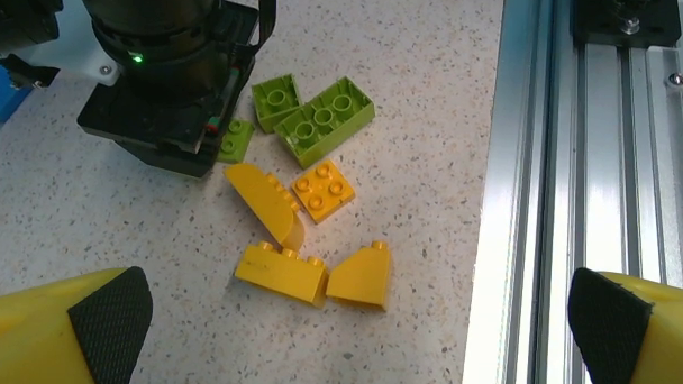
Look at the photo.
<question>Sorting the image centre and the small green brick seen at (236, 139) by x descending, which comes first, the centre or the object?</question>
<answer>The centre.</answer>
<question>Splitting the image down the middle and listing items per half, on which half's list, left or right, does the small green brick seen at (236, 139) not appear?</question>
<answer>Right.</answer>
